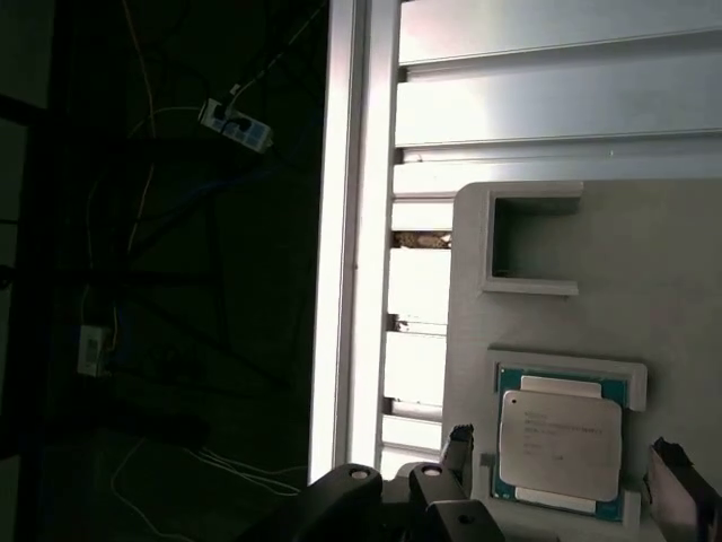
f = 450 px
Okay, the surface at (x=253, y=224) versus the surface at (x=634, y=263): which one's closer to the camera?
The surface at (x=634, y=263)
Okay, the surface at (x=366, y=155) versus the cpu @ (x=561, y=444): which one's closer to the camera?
The cpu @ (x=561, y=444)
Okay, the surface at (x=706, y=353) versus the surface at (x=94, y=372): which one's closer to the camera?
The surface at (x=706, y=353)
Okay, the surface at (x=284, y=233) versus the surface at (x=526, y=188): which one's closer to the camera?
The surface at (x=526, y=188)
